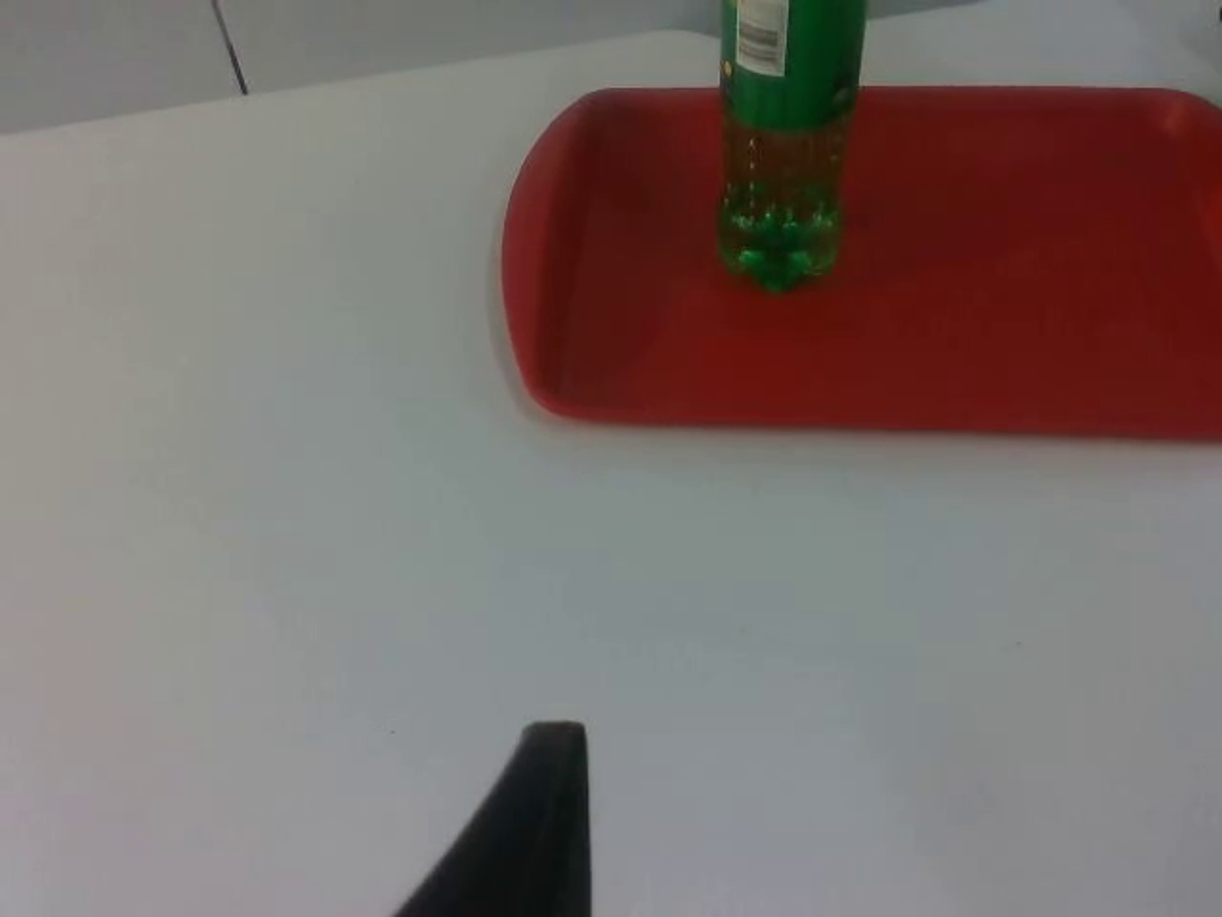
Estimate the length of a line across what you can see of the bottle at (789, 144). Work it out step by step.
Actual span ≈ 5.3 cm
Edges: (724, 143), (844, 145)
Span in the image = sqrt((844 - 724)^2 + (145 - 143)^2) = 120 px
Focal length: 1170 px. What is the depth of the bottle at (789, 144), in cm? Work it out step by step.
Depth = focal length * actual span / span in the image = 1170 * 5.3 / 120 = 51.7 cm
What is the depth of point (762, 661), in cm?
44.8
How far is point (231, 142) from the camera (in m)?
0.685
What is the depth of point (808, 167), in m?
0.528
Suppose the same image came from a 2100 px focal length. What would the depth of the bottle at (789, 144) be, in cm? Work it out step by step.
Depth = focal length * actual span / span in the image = 2100 * 5.3 / 120 = 92.8 cm
